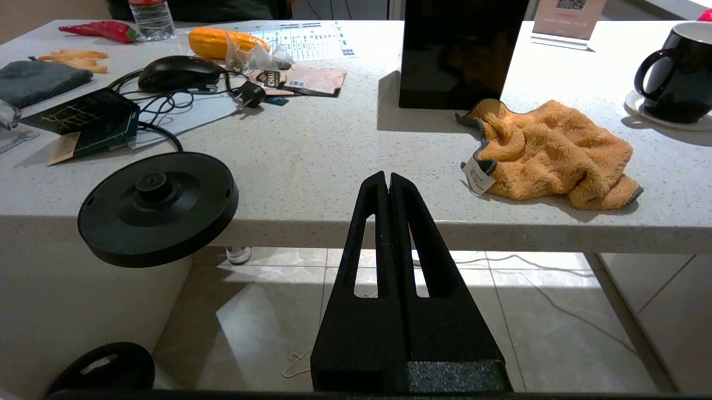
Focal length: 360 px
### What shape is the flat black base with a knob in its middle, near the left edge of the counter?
Round, like a disc

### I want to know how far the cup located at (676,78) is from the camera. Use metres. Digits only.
0.432

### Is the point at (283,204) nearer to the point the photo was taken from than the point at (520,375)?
Yes.

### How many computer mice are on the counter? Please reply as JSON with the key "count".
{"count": 1}

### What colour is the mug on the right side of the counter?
The mug is black.

